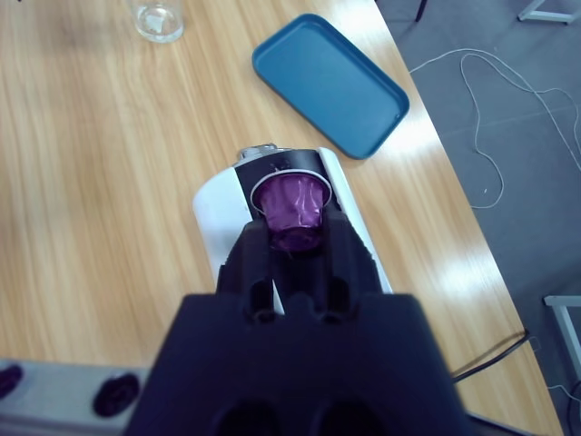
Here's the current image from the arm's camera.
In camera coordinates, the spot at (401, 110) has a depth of 464 mm.
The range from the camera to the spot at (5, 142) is 304 mm.
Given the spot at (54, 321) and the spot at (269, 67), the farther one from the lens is the spot at (269, 67).
